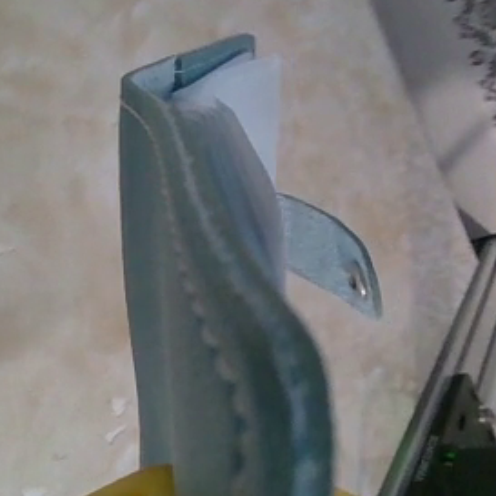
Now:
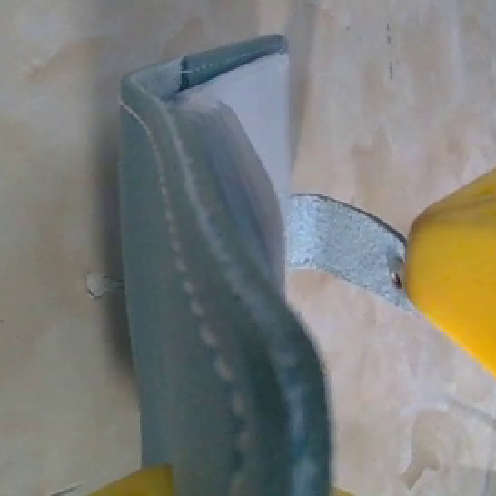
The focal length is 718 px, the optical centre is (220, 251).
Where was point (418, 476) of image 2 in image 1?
hidden
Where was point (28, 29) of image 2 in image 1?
out of view
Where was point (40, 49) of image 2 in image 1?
out of view
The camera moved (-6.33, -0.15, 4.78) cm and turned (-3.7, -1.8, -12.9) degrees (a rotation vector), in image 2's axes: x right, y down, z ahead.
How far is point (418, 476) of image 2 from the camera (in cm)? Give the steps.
In image 1: hidden, so can't triangulate
Depth ≈ 27.3 cm
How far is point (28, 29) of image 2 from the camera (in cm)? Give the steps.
In image 1: out of view, so can't triangulate
Depth ≈ 13.8 cm
